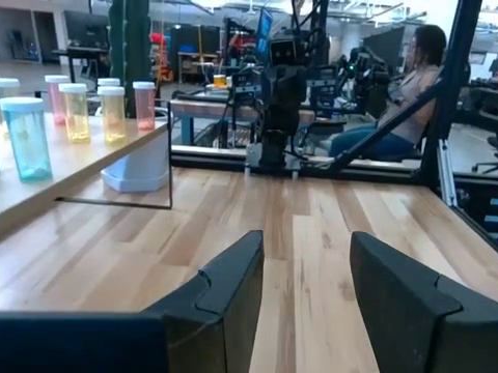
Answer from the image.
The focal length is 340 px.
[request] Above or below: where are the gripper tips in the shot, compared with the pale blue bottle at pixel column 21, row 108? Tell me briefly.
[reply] In the shot, the gripper tips are below the pale blue bottle at pixel column 21, row 108.
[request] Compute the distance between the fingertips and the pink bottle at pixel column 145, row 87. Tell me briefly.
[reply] About 409mm from the pink bottle at pixel column 145, row 87.
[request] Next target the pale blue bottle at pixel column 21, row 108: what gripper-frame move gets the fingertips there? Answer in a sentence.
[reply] Move 203mm to the left, 28mm up and 153mm forward.
